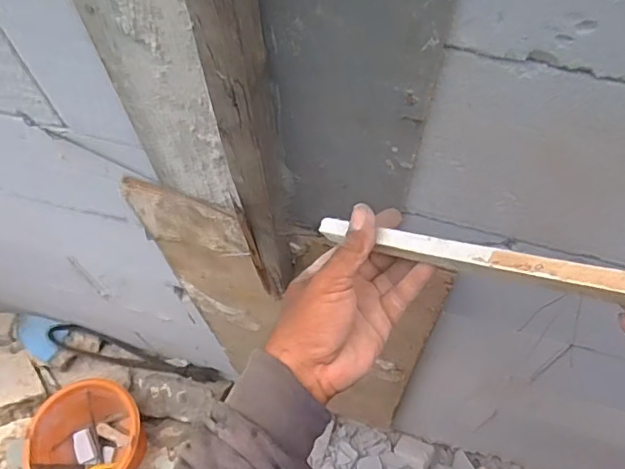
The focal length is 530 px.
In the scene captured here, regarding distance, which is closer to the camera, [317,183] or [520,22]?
[520,22]

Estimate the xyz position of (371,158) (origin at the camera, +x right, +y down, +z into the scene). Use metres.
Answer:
(0.052, -0.065, 0.459)

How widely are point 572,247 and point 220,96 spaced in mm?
339

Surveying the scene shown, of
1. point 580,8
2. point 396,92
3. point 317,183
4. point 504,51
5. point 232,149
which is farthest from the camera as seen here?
point 317,183

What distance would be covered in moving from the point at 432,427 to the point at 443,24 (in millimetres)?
1285

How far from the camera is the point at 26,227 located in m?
0.933

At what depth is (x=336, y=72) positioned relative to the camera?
38.9cm

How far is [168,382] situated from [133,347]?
17.6cm

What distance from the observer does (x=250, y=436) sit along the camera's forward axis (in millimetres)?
350

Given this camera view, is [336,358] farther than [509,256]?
Yes

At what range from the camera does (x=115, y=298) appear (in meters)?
1.149

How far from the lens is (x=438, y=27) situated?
0.327 m

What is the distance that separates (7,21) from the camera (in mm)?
478

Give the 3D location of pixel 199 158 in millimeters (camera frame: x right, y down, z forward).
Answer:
(-113, -76, 550)

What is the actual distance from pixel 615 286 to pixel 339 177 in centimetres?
26.7

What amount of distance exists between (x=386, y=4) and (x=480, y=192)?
0.198 metres

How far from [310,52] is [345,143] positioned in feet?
0.312

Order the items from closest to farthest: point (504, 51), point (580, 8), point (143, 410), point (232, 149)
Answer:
point (580, 8) → point (504, 51) → point (232, 149) → point (143, 410)

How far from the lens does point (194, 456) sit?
0.353m

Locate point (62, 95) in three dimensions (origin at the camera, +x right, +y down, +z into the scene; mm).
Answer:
(-244, -136, 548)

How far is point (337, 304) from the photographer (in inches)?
15.25

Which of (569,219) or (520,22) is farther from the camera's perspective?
(569,219)

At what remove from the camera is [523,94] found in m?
0.357
